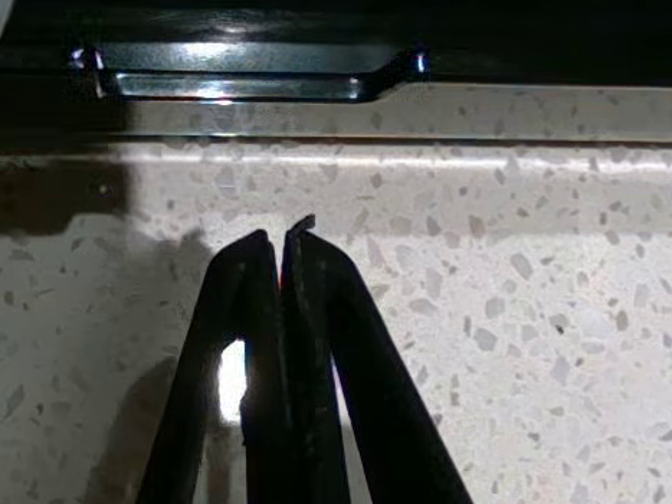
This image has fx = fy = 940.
**Question:** What is the Euclidean distance between the point at (x=651, y=23) and the handle notch at (x=251, y=84)? Use millimeters. Roughly is fine.
**Answer:** 91 mm or so.

**Question:** Which is the far one, the point at (x=94, y=164) or the handle notch at (x=251, y=84)?
**Answer:** The point at (x=94, y=164) lies farther out.

**Question:** What's the depth of the point at (x=651, y=23) in this frame? Use millimeters. Roughly is fine.
**Answer:** Estimated at 191 mm.

**Question:** Can you tell how far the point at (x=596, y=399) is from the camera? Use millimeters. Roughly is fine.
**Answer:** The depth is 198 mm.

